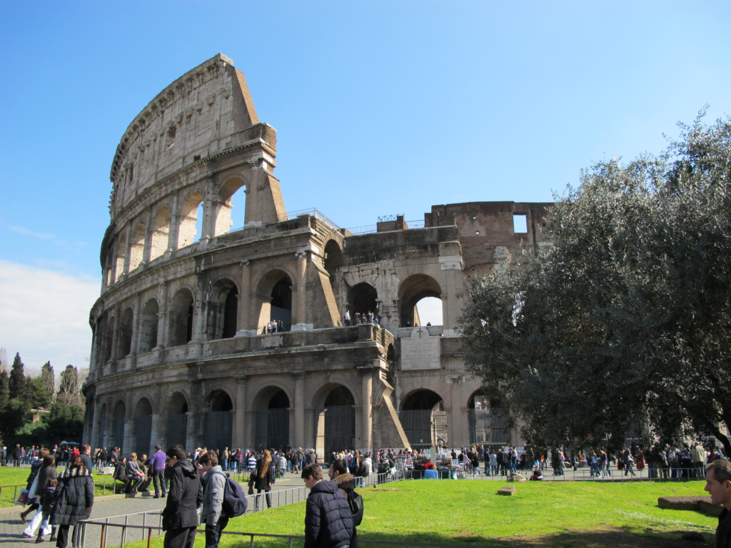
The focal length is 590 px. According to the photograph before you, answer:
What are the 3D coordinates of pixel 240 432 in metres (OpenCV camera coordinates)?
(-4.89, 6.21, 23.17)

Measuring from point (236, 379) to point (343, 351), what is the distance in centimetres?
481

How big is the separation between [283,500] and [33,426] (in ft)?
119

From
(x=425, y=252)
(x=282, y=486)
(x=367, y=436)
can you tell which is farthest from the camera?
(x=425, y=252)

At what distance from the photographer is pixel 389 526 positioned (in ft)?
30.7

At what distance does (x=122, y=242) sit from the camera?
3431 centimetres

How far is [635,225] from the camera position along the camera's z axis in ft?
27.6

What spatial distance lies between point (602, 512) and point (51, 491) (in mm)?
9356

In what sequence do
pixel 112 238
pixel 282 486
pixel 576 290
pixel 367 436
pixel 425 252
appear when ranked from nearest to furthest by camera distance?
pixel 576 290 → pixel 282 486 → pixel 367 436 → pixel 425 252 → pixel 112 238

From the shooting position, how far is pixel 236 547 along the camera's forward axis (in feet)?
25.3

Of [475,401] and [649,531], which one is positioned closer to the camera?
[649,531]

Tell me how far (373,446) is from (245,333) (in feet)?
23.1

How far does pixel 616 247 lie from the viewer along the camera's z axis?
8352 millimetres

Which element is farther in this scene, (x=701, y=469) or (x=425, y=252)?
(x=425, y=252)

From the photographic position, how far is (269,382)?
2323cm

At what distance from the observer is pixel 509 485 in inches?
536

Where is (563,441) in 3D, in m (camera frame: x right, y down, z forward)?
(2.75, 2.32, 8.19)

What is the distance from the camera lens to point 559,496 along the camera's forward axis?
12.8m

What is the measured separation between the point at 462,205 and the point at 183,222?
1343 cm

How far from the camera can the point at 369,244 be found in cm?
2623

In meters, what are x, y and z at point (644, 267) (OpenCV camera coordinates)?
(3.66, -0.09, 7.72)

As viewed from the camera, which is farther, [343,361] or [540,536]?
[343,361]

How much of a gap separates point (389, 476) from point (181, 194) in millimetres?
17963
